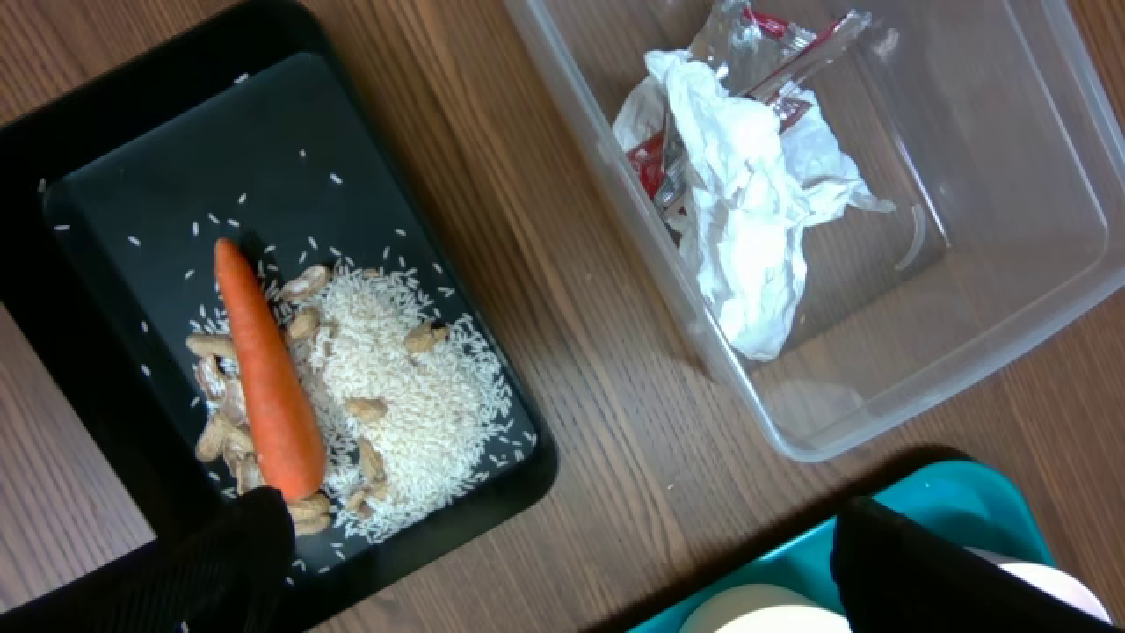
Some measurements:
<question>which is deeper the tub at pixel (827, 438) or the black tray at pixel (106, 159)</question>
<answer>the black tray</answer>
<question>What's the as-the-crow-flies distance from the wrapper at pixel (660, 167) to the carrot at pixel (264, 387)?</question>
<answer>about 222 mm</answer>
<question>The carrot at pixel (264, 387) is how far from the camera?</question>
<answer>about 278 mm</answer>
